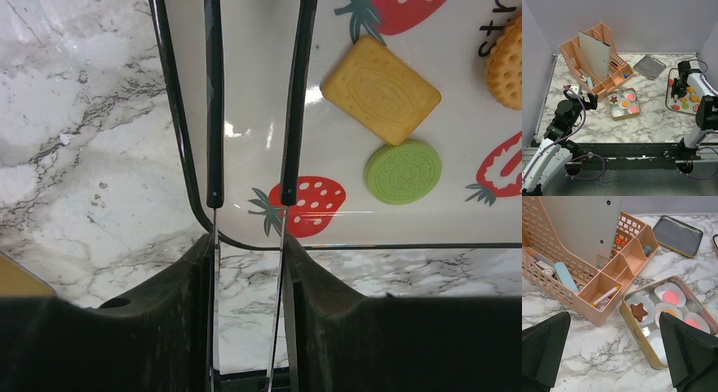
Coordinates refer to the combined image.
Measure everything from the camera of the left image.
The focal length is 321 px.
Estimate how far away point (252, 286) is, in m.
0.28
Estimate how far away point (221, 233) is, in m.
0.22
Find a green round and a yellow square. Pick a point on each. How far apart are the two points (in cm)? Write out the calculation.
Green round: pixel (402, 172), depth ≈ 19.3 cm
Yellow square: pixel (380, 88), depth ≈ 16.2 cm
Gap across the image ≈ 4.7 cm
Depth gap = 19.3 - 16.2 = 3.1 cm
Total distance = √(gap across the image² + depth gap²) = √(4.7² + 3.1²) = 5.6 cm
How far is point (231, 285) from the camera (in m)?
0.28
